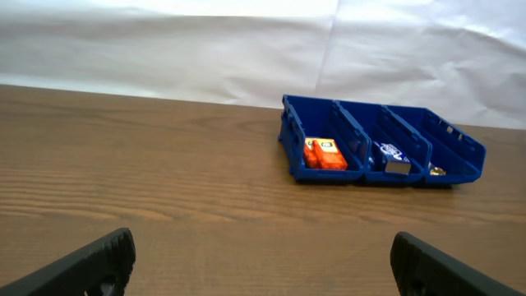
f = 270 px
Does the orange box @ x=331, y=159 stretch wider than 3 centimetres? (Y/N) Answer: Y
